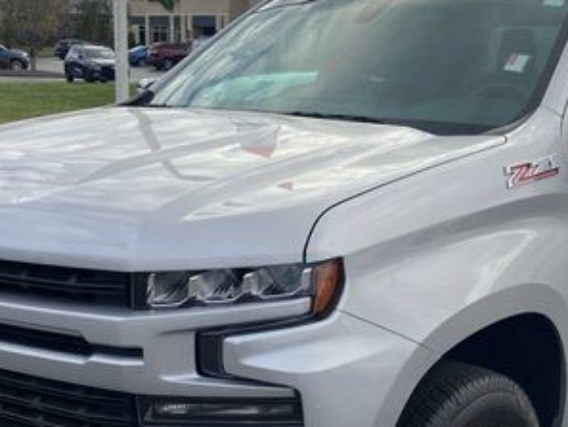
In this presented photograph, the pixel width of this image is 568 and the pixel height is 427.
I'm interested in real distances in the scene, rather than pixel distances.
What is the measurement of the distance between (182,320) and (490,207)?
37.4 inches

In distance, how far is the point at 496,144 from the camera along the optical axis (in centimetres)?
279

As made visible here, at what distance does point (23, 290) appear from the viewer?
2.30 m

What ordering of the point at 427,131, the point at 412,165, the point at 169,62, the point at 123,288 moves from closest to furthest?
the point at 123,288 → the point at 412,165 → the point at 427,131 → the point at 169,62

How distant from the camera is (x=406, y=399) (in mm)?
2277

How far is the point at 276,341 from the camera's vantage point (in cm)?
212

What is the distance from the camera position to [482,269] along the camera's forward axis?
2555 mm

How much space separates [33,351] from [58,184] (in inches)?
17.2

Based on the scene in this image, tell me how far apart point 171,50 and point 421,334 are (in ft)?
163

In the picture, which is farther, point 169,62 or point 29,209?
point 169,62

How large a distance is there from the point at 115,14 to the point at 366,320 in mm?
12962

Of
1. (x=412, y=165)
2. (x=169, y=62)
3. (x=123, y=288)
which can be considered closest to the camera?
(x=123, y=288)

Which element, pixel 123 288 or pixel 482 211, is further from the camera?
pixel 482 211

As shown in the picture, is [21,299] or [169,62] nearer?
[21,299]

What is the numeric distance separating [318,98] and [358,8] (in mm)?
574

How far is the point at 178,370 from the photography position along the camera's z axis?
2128mm

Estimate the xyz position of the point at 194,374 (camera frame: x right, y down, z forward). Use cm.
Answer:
(-19, 34, 213)

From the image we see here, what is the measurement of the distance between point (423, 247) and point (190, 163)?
662mm

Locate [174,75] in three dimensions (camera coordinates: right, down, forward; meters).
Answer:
(-0.45, -0.57, 4.29)

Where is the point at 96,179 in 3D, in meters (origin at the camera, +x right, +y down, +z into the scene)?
(-0.46, -0.08, 2.52)

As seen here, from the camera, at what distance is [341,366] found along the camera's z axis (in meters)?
2.13

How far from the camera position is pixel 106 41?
7767 centimetres

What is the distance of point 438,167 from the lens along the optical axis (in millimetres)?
2567
